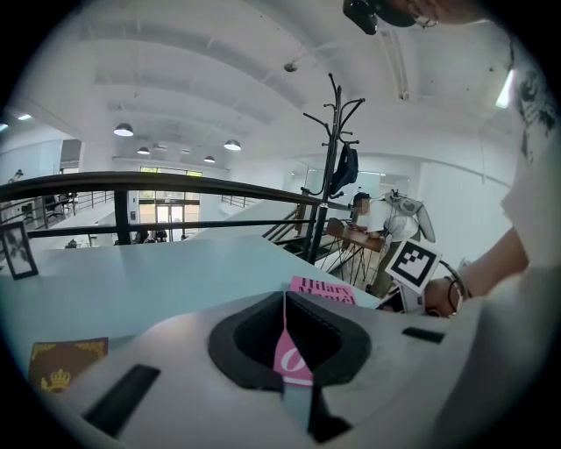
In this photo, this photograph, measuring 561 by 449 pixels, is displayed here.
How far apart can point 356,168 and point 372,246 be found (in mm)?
635

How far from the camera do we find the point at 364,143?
2.211 m

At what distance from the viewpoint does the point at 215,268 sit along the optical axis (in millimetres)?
361

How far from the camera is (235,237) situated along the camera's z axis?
25.37 inches

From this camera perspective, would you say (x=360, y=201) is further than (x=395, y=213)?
Yes

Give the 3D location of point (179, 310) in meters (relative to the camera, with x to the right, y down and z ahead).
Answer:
(-0.203, 0.168, 0.194)

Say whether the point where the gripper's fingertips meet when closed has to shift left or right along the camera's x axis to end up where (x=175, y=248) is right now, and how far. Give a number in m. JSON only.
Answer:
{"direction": "left", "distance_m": 0.402}

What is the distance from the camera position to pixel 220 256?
1.428ft

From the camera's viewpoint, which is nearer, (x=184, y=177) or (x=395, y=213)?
(x=184, y=177)

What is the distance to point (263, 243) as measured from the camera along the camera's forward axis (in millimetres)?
626

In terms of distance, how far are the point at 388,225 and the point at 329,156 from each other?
1068 millimetres

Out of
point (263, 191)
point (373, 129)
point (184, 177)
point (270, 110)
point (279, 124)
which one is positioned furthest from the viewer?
point (279, 124)

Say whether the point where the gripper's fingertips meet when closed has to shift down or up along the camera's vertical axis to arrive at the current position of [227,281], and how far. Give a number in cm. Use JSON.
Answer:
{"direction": "down", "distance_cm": 9.7}

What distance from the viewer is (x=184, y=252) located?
1.322 feet

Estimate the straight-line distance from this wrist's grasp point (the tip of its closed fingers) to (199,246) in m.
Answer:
0.489

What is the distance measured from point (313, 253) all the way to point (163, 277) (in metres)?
0.708

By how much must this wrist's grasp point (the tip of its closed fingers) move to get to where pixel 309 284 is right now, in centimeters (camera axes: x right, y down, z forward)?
(6.2, 9.9, 20.5)

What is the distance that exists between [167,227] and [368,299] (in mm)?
845

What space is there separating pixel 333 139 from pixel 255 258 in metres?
0.722

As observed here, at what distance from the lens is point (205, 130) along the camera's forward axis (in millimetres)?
3980

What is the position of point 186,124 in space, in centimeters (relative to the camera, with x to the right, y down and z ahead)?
(-348.9, -364.5, 347.2)

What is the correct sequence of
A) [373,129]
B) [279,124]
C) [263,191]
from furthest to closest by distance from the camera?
[279,124] → [373,129] → [263,191]

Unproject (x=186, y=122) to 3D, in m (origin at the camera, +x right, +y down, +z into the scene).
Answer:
(-3.381, -3.625, 3.326)

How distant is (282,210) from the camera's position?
3.078m

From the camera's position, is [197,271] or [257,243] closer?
[197,271]

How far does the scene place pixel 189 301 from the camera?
0.224 meters

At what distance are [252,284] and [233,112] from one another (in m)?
4.898
